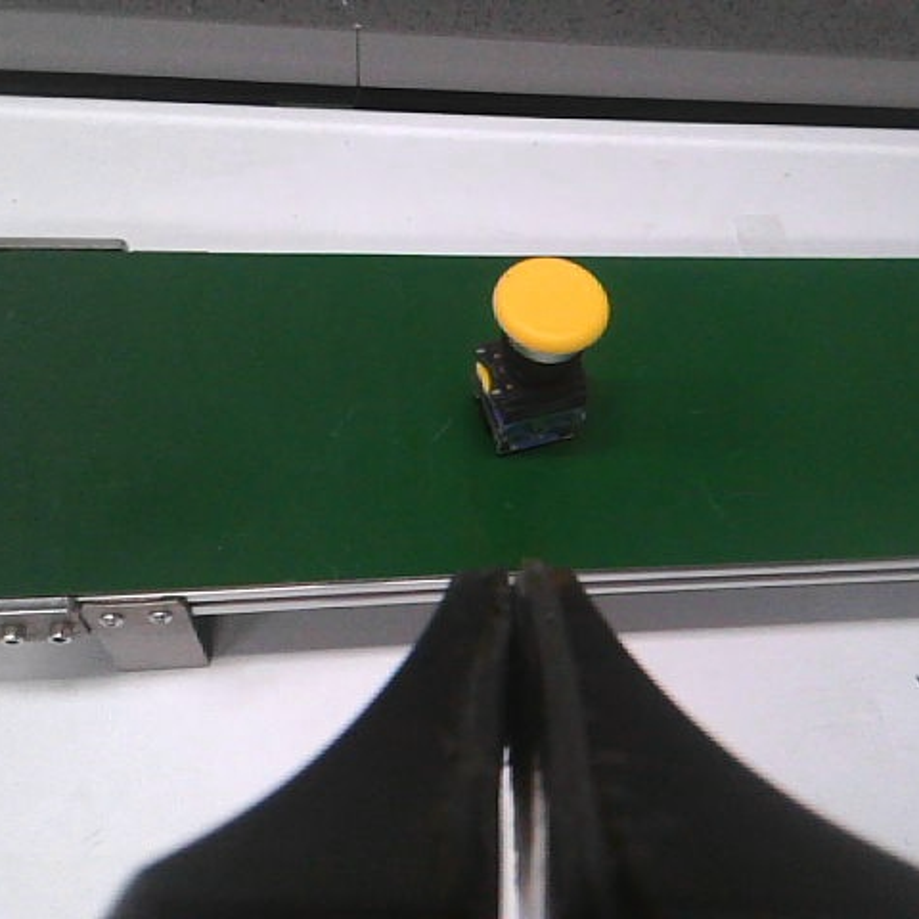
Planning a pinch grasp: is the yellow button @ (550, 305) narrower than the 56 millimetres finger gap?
Yes.
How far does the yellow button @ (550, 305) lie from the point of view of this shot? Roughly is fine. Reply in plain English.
The yellow button @ (550, 305) has a depth from the camera of 305 millimetres.
